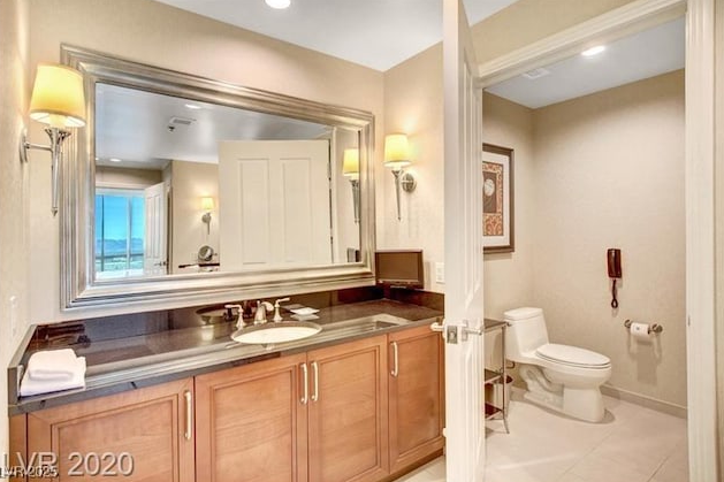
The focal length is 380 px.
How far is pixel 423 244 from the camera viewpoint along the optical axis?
239 cm

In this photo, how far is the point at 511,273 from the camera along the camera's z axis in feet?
10.5

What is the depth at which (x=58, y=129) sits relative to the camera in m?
1.46

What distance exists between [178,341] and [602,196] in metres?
3.16

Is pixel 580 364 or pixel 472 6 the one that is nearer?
pixel 472 6

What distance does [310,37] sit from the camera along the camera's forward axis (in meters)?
2.19

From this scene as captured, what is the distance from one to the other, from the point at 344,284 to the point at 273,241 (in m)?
0.55

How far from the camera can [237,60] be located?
207 centimetres

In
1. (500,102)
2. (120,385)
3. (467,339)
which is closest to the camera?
(120,385)

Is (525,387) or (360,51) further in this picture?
(525,387)

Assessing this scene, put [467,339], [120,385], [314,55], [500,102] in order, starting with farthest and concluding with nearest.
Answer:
[500,102] > [314,55] > [467,339] > [120,385]

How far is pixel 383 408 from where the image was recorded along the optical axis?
1.88m

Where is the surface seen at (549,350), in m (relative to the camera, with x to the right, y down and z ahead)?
(1.41, 0.82, 2.83)

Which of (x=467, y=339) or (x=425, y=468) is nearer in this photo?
(x=467, y=339)

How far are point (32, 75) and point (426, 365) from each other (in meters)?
2.24

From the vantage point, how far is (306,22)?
204 centimetres

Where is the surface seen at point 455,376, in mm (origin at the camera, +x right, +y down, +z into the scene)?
(334, 488, 1350)

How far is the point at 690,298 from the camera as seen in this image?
1396mm

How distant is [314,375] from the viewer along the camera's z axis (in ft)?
5.40

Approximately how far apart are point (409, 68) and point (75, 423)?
2.45 metres

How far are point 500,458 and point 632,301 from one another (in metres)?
1.63

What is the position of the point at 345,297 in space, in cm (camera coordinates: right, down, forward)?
(-11, 37, 245)

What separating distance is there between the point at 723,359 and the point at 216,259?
2206 millimetres
